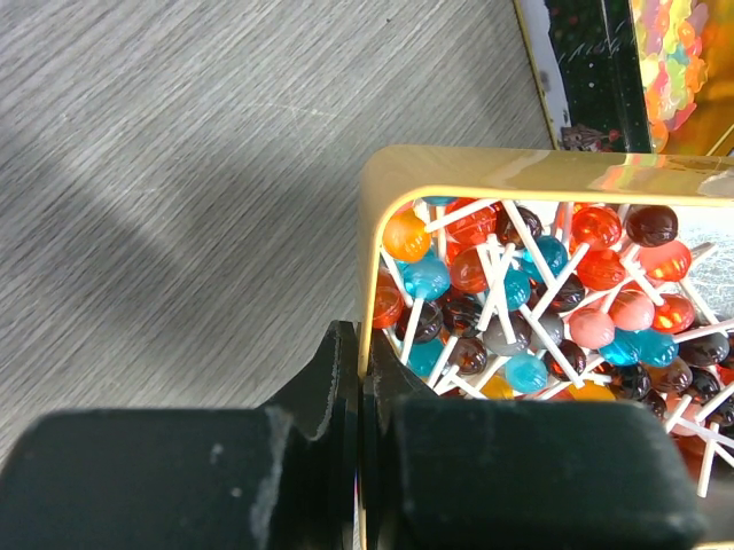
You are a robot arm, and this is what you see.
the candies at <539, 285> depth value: 160 millimetres.
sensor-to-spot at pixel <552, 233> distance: 159 millimetres.
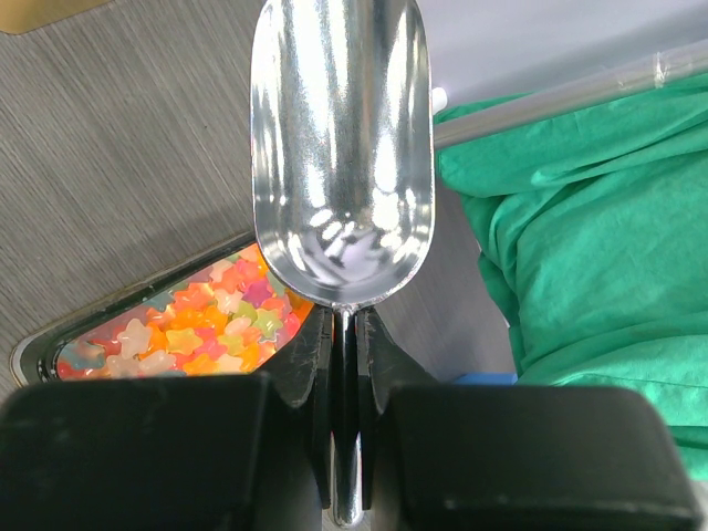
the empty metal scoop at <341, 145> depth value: 141 millimetres.
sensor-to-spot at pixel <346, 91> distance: 137 millimetres.
